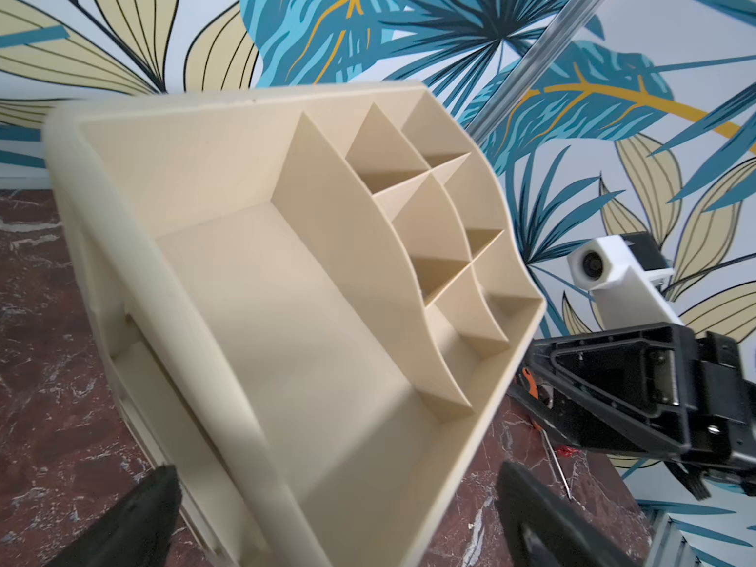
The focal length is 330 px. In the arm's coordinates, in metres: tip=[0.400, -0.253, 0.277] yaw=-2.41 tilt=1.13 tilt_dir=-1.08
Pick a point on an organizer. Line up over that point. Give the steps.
Organizer: pixel (313, 301)
Going straight down, the gripper lands at: (199, 515)
Offset right in the picture: about 0.006 m
Offset up in the picture: about 0.081 m
Picture right, in the arm's axes = (cos(yaw), sin(yaw)) = (cos(-2.41), sin(-2.41)) = (-0.744, -0.668)
Picture up, in the arm's axes = (-sin(yaw), cos(yaw)) = (0.668, -0.744)
Move = offset right * picture right + offset up * picture up = 0.006 * (-0.744, -0.668) + 0.081 * (0.668, -0.744) = (0.050, -0.064) m
New position = tip + move = (0.400, -0.253) + (0.050, -0.064) = (0.450, -0.317) m
Length of the move = sqrt(0.050^2 + (-0.064)^2) = 0.081 m
Already lined up (within 0.02 m)? 0.081 >= 0.02, so no
